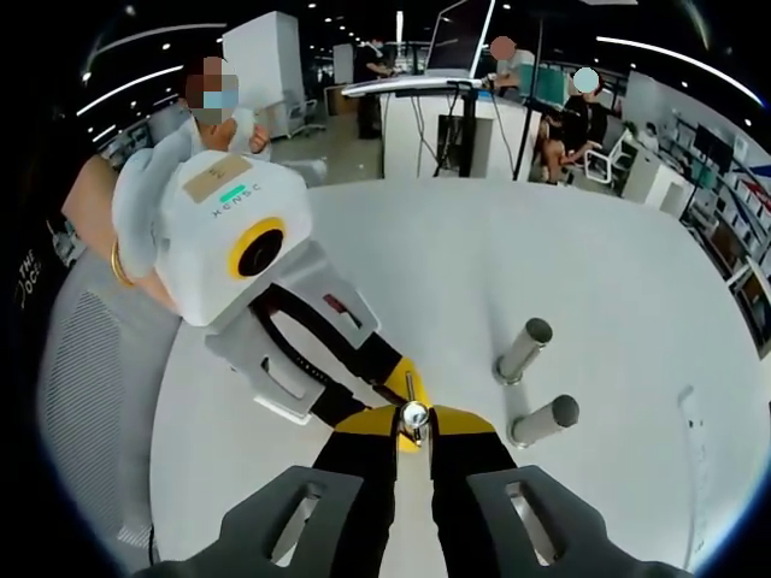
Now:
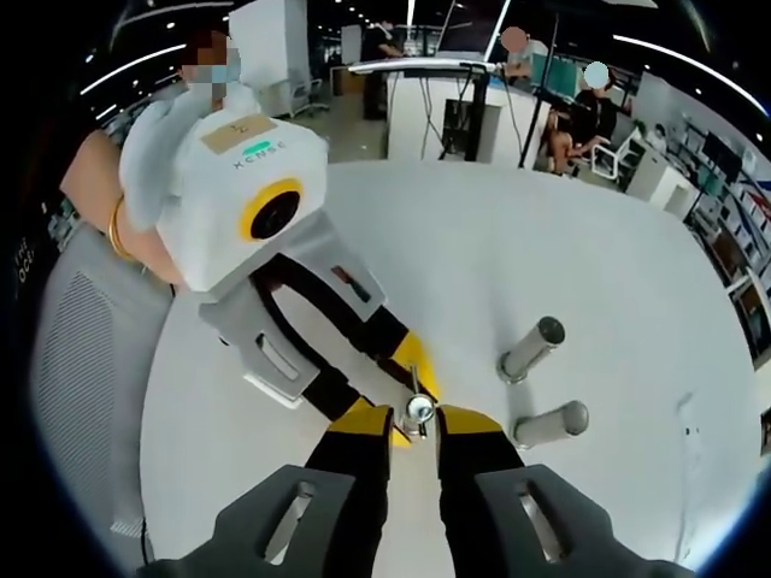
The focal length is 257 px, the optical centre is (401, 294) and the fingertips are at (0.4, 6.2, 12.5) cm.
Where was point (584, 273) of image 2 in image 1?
[576, 277]
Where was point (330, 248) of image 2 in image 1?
[321, 276]
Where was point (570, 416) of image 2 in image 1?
[559, 410]
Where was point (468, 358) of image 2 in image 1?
[464, 363]
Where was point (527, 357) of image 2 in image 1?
[520, 357]
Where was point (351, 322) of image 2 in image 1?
[344, 349]
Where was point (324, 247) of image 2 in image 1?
[315, 275]
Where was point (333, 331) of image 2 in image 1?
[330, 357]
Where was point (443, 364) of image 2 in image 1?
[440, 372]
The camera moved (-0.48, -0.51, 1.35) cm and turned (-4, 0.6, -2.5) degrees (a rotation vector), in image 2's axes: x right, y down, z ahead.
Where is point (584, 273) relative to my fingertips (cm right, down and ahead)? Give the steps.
Match in image 1: (576, 277)
Lens distortion: too large to triangulate
Estimated depth ~ 24.5 cm
Right of the camera ~ 21.5 cm
Down from the camera ~ -2.4 cm
Offset = (right, down, depth) - fingertips = (21.5, -2.4, 24.5) - (0.4, 6.2, 12.5) = (21.1, -8.6, 12.0) cm
Is that point where the fingertips would close? no
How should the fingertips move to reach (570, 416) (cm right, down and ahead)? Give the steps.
Match in image 1: (559, 410)
Lens distortion: too large to triangulate
Estimated depth ~ 9.9 cm
Right of the camera ~ 8.6 cm
Down from the camera ~ 6.2 cm
Offset = (right, down, depth) - fingertips = (8.6, 6.2, 9.9) - (0.4, 6.2, 12.5) = (8.2, 0.0, -2.6) cm
Is that point where the fingertips would close? no
